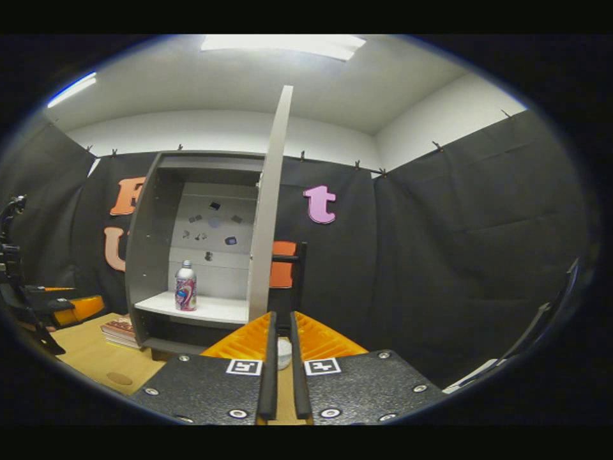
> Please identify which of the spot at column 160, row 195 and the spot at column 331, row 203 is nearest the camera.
The spot at column 160, row 195
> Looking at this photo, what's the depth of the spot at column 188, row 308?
0.471m
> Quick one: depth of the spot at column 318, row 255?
1.085m
